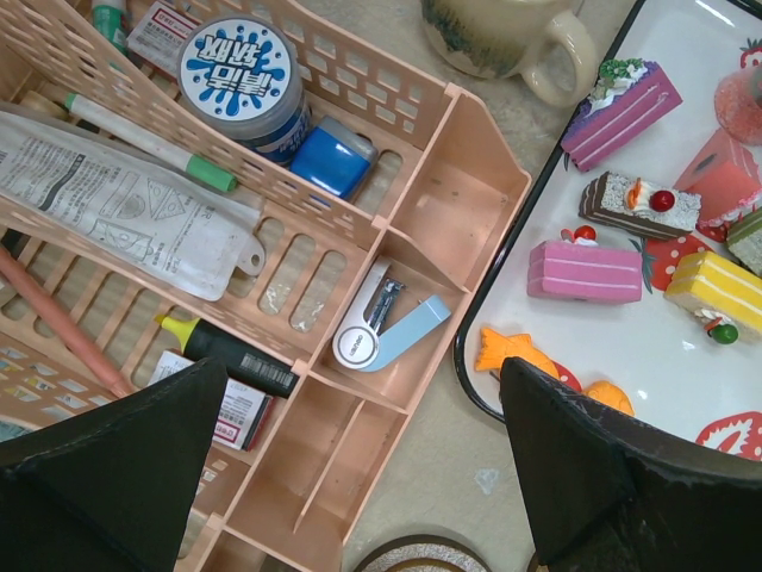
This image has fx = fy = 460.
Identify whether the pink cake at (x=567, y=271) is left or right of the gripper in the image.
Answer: right
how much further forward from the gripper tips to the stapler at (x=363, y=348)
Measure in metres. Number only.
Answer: 0.068
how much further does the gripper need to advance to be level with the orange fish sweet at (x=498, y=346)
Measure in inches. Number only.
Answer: 3.6
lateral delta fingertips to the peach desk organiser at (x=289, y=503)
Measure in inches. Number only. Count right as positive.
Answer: -1.9
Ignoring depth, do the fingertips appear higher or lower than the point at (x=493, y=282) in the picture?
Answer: Lower
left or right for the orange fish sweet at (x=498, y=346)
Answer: right
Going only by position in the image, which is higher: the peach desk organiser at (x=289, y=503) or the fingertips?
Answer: The fingertips
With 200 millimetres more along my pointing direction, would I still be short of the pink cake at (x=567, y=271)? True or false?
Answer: False
